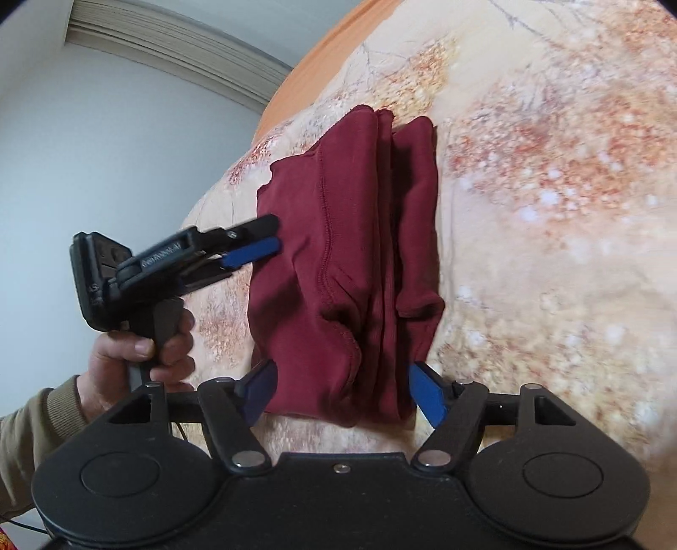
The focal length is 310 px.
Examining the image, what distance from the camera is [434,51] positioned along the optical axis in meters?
0.255

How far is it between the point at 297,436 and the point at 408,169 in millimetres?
242

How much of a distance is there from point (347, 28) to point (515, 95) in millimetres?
856

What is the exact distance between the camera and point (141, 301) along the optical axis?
0.215 m

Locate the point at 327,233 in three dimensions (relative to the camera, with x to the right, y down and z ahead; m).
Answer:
(-0.011, -0.037, 0.220)

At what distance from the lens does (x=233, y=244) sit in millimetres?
245

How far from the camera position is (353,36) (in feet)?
2.170

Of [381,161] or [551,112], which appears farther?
[381,161]

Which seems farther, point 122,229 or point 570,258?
point 122,229

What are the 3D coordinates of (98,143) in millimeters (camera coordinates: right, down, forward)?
(-1570, -919, 1418)

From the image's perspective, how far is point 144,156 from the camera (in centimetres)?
162.7

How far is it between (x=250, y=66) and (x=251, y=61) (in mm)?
47

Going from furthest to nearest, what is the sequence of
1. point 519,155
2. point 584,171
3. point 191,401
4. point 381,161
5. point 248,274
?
1. point 248,274
2. point 381,161
3. point 519,155
4. point 584,171
5. point 191,401

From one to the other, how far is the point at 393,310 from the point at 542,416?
0.401ft

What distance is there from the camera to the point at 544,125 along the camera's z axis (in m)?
0.147

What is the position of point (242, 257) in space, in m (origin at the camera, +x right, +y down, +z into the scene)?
(-0.088, -0.026, 0.266)

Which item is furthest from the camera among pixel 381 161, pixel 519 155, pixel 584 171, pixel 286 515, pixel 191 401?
pixel 381 161

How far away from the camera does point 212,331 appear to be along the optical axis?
54.1 cm

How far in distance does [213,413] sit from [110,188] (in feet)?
6.671

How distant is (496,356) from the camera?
0.484 ft

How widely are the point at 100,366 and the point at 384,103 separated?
0.378 metres

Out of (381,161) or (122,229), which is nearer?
(381,161)

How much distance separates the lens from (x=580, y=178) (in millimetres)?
126
